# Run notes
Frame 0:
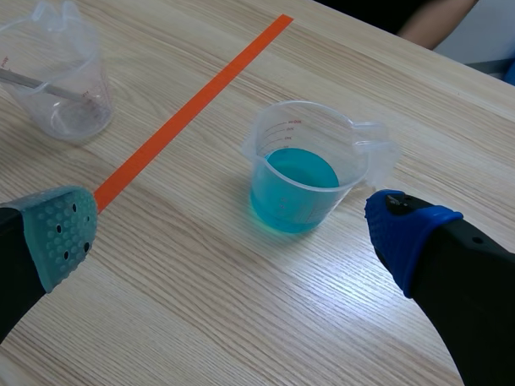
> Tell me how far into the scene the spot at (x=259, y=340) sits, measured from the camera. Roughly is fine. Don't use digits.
Twenty-six centimetres.
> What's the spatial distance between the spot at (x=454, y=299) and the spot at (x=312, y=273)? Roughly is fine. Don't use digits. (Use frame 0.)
Twenty-two centimetres.
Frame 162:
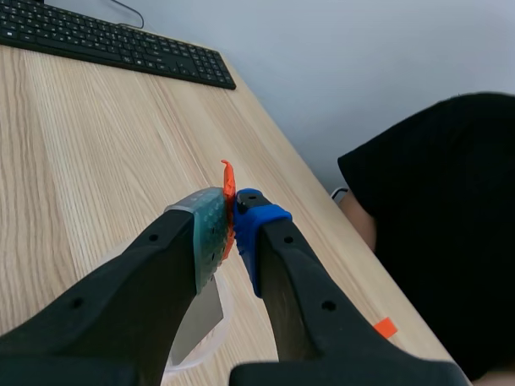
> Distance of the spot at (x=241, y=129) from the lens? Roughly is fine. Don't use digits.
Fifty-seven centimetres.
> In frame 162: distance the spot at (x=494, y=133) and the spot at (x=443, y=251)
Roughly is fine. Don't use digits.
Nineteen centimetres.
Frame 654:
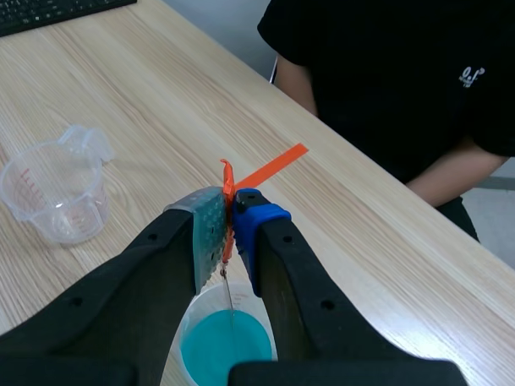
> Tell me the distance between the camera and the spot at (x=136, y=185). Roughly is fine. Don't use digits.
Forty-three centimetres.
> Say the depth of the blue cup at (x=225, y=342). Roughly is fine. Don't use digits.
Thirty-one centimetres.
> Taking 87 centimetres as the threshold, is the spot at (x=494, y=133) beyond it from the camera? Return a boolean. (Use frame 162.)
False
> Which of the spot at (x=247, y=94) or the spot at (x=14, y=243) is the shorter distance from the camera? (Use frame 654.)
The spot at (x=14, y=243).
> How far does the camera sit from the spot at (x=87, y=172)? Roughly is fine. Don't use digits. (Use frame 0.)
Thirty-two centimetres.
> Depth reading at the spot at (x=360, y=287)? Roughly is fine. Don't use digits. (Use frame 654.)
Thirty-nine centimetres.
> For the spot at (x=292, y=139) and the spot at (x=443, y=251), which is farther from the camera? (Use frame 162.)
The spot at (x=292, y=139).
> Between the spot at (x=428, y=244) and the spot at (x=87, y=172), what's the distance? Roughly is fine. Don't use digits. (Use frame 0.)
Thirty-two centimetres.
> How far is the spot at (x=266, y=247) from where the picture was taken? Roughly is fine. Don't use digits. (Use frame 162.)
Nine centimetres.
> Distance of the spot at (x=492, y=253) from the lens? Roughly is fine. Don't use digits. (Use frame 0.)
Seven centimetres.
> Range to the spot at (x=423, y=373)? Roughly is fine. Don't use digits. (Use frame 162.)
Five centimetres.
